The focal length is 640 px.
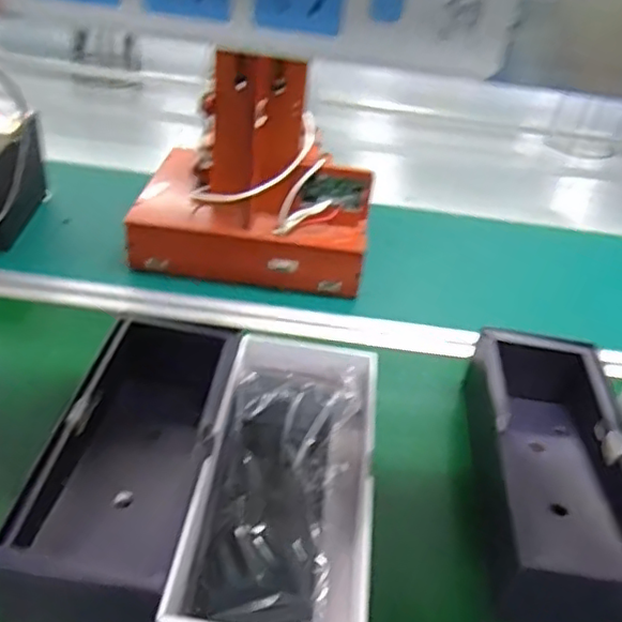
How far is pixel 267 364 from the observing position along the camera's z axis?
564 mm

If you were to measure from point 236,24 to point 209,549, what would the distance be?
335 mm

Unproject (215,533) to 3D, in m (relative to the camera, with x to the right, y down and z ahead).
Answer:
(-0.066, 0.154, 0.444)

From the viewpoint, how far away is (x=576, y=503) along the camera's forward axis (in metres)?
0.516

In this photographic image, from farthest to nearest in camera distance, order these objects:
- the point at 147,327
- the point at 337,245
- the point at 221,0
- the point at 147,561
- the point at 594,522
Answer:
1. the point at 337,245
2. the point at 147,327
3. the point at 594,522
4. the point at 147,561
5. the point at 221,0

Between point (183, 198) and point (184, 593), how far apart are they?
0.468 metres

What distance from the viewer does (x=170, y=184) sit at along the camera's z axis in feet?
2.550

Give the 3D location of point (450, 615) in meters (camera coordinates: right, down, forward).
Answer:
(0.109, 0.237, 0.500)

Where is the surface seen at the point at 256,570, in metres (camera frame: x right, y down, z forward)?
(-0.038, 0.180, 0.444)

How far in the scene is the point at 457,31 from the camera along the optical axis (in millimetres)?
244

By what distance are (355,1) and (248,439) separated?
0.357 metres

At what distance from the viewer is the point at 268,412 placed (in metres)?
0.511

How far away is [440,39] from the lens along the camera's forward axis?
24.6cm

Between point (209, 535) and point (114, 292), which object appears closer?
point (209, 535)

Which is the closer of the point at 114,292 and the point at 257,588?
the point at 257,588

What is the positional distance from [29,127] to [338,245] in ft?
1.331

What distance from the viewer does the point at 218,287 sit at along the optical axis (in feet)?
2.554

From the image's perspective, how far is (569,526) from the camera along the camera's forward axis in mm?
493

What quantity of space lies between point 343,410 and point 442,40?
1.114ft

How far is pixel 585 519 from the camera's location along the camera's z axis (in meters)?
0.503

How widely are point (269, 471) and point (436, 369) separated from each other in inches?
9.24

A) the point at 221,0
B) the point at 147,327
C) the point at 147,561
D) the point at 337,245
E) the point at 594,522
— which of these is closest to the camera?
the point at 221,0

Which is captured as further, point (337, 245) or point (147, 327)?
point (337, 245)
